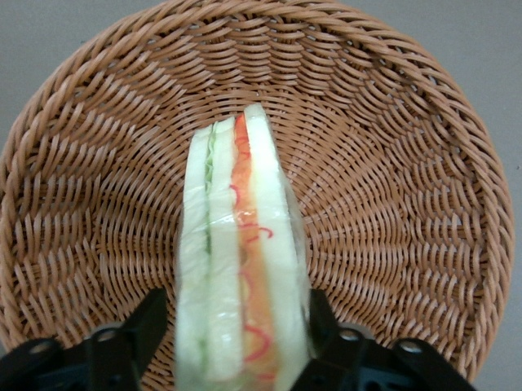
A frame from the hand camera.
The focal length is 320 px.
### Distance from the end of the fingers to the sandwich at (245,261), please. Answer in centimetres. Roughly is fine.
About 3 cm.

